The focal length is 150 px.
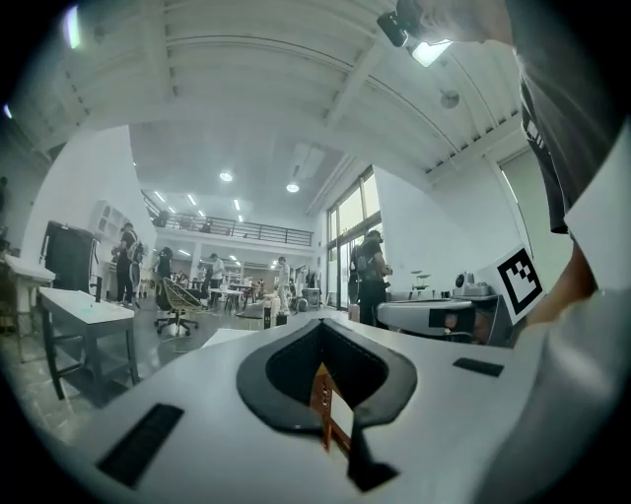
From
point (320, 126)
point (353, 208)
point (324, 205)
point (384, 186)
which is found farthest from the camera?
point (324, 205)

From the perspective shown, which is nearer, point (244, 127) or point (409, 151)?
point (409, 151)

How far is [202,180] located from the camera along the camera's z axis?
5.545 metres

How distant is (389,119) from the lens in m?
1.322

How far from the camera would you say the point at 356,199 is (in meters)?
4.905

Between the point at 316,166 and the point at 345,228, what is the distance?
2583 mm

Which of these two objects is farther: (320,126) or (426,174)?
(426,174)

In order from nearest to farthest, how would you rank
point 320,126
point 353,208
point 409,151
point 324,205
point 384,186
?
point 320,126 < point 409,151 < point 384,186 < point 353,208 < point 324,205

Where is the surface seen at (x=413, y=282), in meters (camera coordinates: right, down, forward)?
(1.677, 0.567, 2.320)

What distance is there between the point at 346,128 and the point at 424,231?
6.633 ft

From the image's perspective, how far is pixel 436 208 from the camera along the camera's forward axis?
2029mm

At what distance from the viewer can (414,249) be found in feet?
7.840

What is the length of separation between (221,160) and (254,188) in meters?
1.952

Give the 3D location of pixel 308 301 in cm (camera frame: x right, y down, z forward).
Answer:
(-33.0, 179.0, 494.7)

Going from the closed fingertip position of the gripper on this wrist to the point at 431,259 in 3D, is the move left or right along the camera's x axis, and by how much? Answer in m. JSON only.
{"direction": "right", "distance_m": 1.828}

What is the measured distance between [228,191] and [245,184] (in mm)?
914

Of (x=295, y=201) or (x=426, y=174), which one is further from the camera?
(x=295, y=201)

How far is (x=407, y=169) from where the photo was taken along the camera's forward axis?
184.2 cm

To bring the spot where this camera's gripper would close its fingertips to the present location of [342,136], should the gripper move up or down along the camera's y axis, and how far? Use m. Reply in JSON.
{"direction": "up", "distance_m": 1.330}

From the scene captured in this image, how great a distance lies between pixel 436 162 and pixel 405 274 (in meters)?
1.992

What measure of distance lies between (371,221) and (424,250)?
1.960 m

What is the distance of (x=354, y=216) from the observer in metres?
4.912

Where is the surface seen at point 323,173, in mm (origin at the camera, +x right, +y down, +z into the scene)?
(240, -2984, 5451)

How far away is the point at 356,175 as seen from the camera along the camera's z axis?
481.9 cm

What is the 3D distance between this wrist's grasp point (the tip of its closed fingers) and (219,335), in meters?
0.870

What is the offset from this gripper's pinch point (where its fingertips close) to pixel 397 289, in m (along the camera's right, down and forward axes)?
(1.514, 0.713, 2.478)

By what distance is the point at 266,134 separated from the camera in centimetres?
399.1
